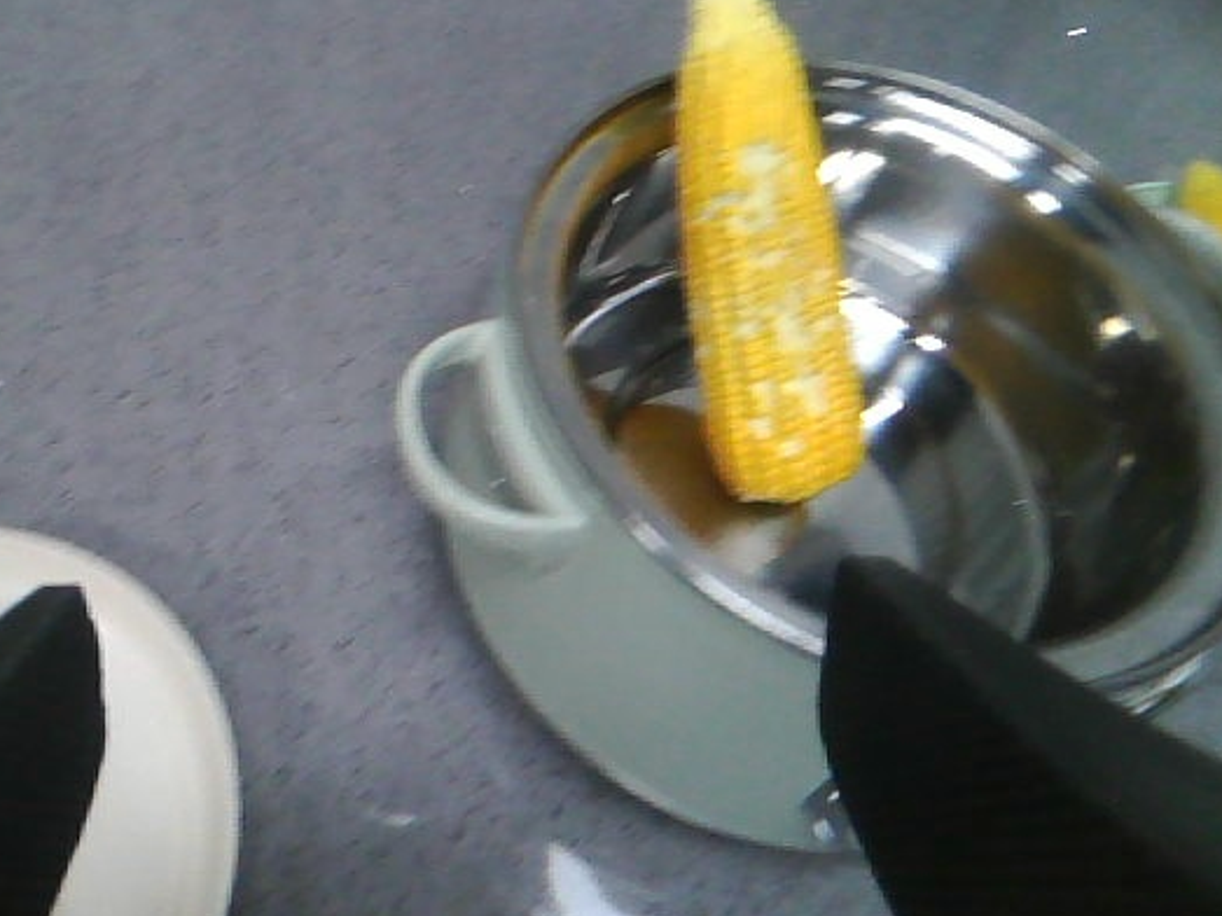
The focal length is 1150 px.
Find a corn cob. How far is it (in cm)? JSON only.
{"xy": [762, 265], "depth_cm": 37.3}
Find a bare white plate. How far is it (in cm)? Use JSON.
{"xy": [146, 896], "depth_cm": 33.8}
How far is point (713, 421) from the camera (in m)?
0.39
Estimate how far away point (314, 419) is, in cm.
45.6
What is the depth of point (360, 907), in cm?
35.2
